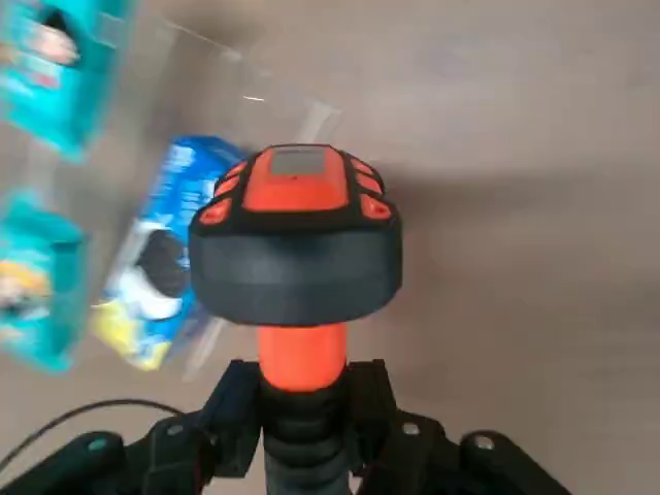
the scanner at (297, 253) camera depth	3.3in.
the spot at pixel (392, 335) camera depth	13.9in.
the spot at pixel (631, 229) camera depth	11.2in.
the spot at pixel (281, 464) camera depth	4.9in.
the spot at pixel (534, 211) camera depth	11.7in.
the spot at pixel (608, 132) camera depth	10.7in.
